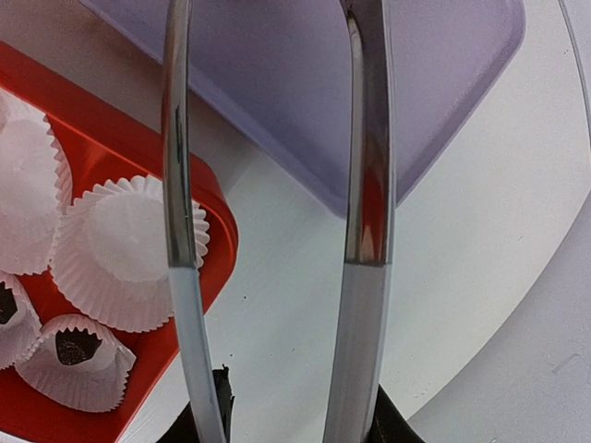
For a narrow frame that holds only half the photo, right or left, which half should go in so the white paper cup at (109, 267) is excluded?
right
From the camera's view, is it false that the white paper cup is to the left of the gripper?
no
